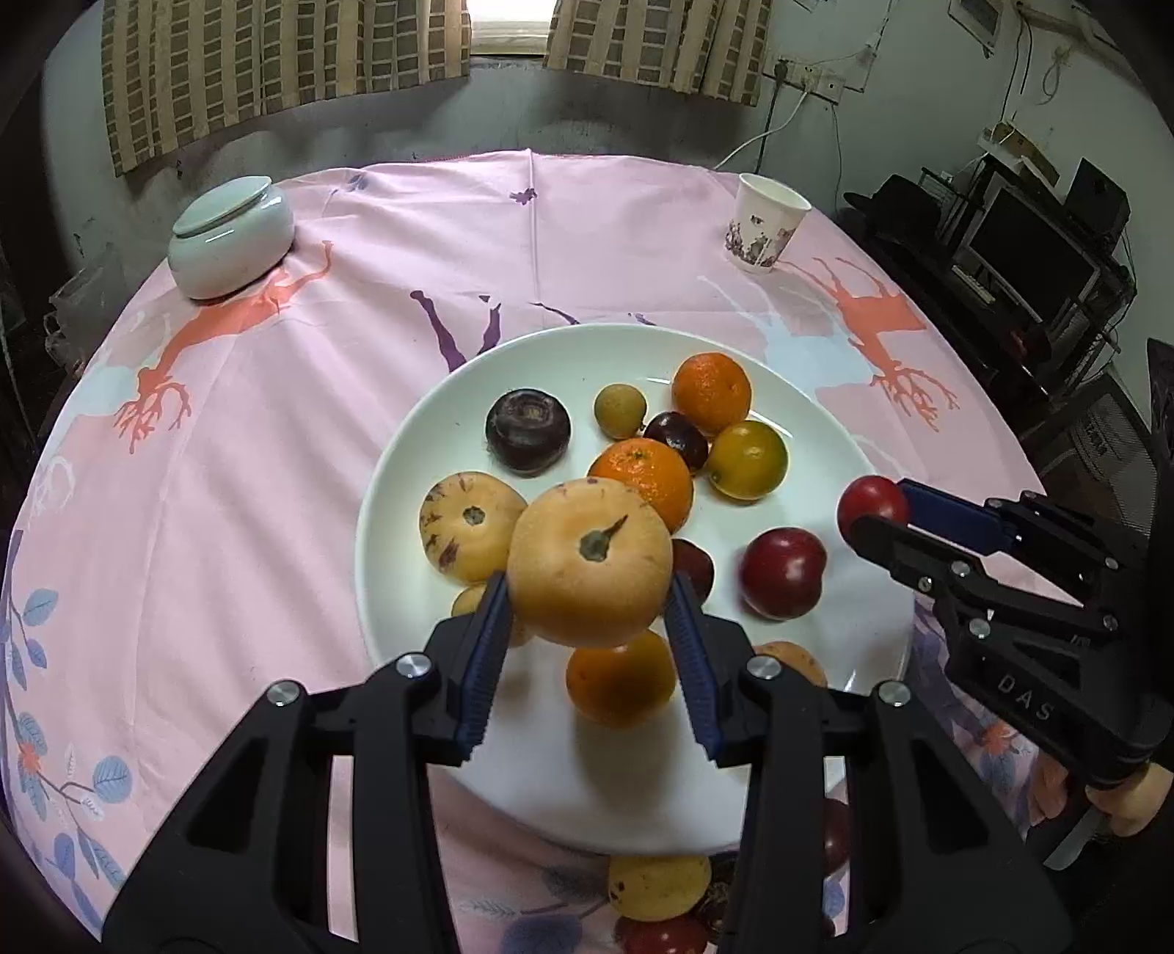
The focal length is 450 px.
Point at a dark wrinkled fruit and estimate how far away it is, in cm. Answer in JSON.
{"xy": [527, 425], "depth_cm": 20.8}
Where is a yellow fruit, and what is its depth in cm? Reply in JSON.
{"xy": [748, 455], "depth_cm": 20.1}
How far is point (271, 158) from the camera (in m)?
0.666
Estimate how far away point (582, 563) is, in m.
0.105
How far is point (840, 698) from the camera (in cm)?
7.0
